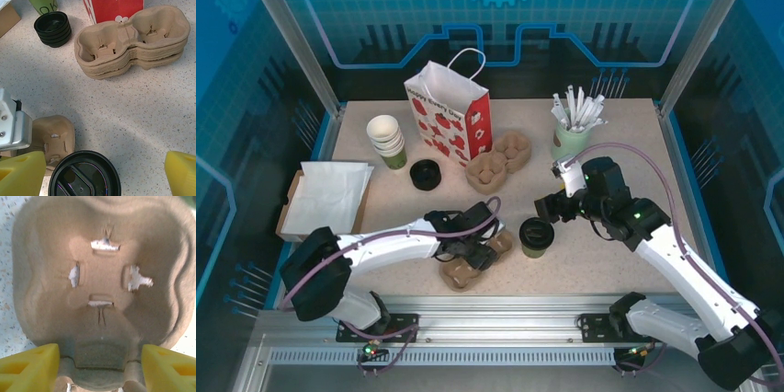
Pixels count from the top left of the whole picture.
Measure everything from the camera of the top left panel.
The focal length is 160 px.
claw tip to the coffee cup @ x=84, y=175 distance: 109 millimetres
